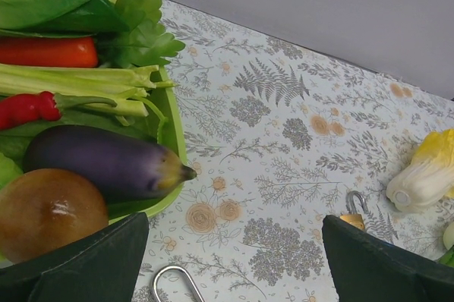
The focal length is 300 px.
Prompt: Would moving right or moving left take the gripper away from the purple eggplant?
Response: right

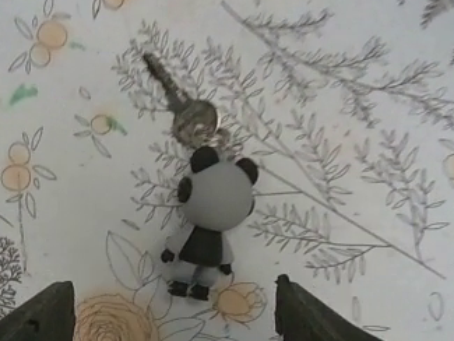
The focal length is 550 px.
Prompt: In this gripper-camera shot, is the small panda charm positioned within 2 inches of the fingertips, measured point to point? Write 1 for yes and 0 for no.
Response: 0

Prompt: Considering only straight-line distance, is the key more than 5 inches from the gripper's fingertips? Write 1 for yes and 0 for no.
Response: 0

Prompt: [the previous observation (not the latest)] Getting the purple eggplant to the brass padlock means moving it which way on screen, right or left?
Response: right

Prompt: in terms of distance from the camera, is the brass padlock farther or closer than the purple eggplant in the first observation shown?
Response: farther

